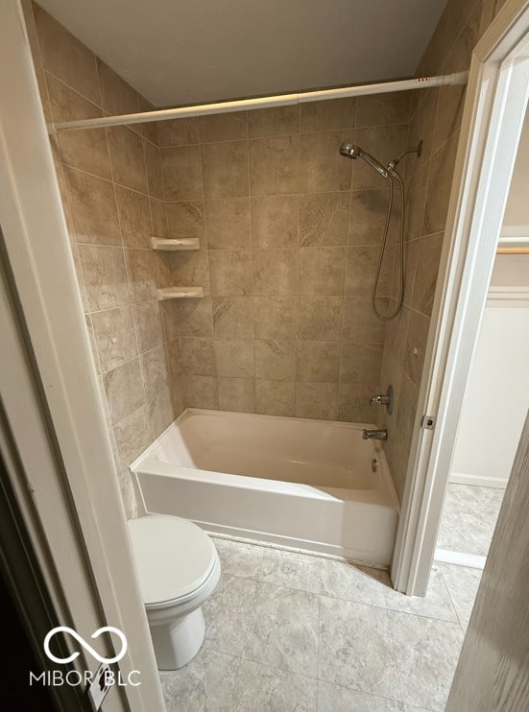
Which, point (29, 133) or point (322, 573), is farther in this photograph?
point (322, 573)

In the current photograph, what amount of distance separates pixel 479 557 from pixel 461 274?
1474mm

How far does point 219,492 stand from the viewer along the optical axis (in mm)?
1583

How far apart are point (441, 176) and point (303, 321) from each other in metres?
1.04

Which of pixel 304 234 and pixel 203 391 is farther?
pixel 203 391

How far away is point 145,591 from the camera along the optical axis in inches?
39.6

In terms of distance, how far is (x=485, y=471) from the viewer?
198cm

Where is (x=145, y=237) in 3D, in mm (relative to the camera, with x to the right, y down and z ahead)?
(-682, -680, 1717)

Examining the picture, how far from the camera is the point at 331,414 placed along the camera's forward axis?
2080mm

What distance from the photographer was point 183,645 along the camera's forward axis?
1114 mm

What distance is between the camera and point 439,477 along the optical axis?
1.13m

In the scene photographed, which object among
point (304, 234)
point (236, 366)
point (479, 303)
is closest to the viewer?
point (479, 303)

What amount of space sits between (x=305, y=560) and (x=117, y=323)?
1.53 m

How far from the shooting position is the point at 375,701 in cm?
102

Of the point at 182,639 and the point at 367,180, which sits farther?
the point at 367,180

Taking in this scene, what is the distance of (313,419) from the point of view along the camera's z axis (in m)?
2.11

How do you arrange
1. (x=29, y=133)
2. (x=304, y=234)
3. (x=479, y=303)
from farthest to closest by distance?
(x=304, y=234) > (x=479, y=303) > (x=29, y=133)

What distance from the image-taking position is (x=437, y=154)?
1.11 metres

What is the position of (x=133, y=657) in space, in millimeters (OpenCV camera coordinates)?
(-223, 515, 511)

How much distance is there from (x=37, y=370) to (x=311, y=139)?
6.09ft

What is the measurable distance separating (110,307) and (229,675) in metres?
1.58

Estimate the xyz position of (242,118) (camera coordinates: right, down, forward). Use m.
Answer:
(-0.12, -1.33, 1.67)

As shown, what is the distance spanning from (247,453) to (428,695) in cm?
144
